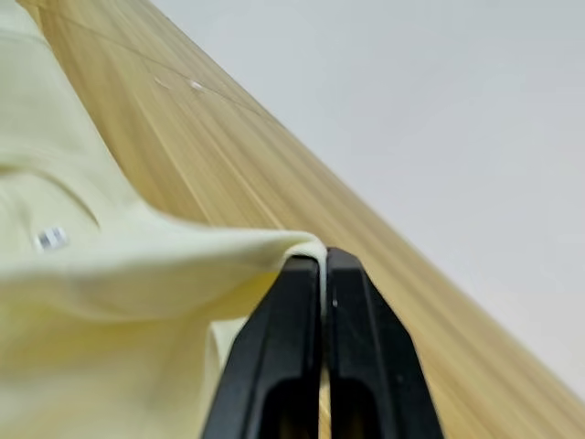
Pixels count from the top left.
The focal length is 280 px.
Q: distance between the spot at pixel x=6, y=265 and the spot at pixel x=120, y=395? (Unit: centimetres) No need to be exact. 10 centimetres
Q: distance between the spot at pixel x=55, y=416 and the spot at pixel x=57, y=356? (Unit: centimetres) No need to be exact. 3 centimetres
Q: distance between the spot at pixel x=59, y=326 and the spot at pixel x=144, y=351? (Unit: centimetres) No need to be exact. 5 centimetres
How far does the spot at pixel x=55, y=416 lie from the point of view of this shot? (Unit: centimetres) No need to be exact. 15 centimetres
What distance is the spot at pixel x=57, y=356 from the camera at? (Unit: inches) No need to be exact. 7 inches
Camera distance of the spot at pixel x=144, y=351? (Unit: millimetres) 182 millimetres
